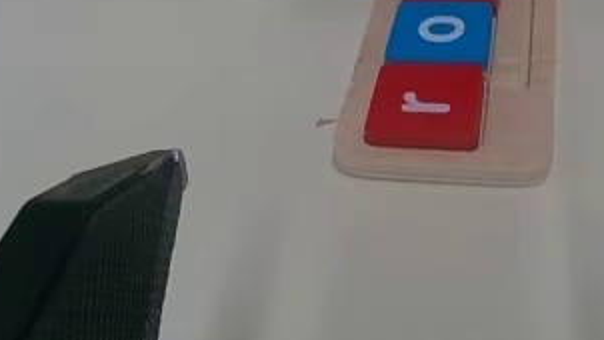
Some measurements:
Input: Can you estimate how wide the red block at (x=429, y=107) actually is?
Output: 32 millimetres
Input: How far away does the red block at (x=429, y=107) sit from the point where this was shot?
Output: 219 millimetres
